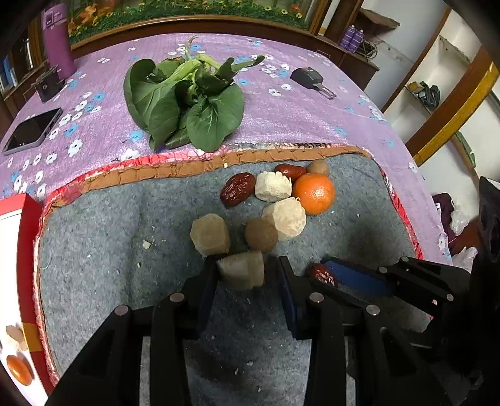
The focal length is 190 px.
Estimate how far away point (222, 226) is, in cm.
12.1
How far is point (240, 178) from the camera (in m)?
0.14
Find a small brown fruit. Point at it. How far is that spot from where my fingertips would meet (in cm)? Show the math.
Where the fingertips would meet: at (247, 261), depth ≈ 13.1 cm
Small brown fruit: at (261, 234), depth ≈ 12.1 cm
Ahead = object depth - fingertip depth = 12.1 - 13.1 = -1.0 cm
Right of the fingertips ≈ 0.9 cm
Down from the fingertips ≈ -2.0 cm
Total distance = √(ahead² + right² + down²) = √((-1.0)² + 0.9² + (-2.0)²) = 2.4 cm
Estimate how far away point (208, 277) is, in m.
0.10
